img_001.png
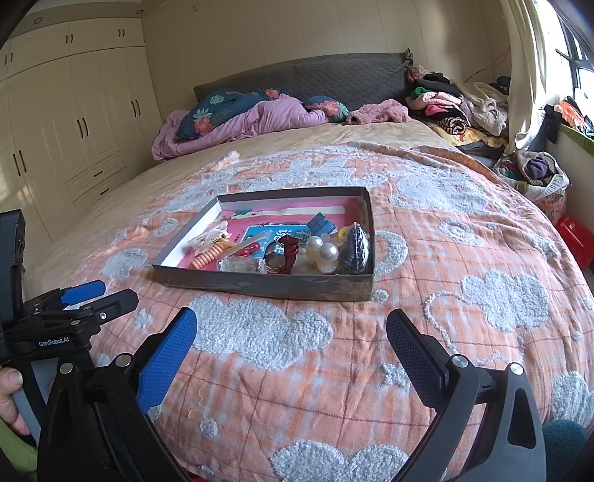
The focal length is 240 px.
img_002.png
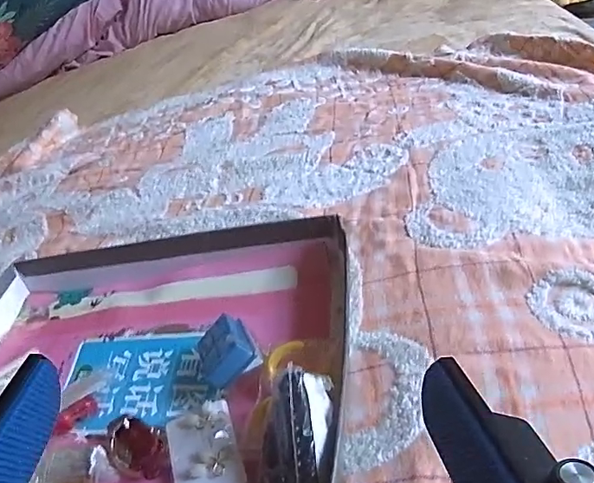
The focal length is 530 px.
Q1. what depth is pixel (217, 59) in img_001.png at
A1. 1868 millimetres

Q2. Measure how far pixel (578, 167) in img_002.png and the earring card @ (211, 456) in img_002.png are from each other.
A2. 376 millimetres

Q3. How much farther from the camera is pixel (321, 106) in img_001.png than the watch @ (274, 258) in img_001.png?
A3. 1133 millimetres

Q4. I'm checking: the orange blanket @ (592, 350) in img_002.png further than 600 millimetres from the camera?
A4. no

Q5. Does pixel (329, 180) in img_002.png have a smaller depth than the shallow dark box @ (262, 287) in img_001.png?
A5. no

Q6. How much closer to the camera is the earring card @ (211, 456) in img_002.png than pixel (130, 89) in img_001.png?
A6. 1502 millimetres

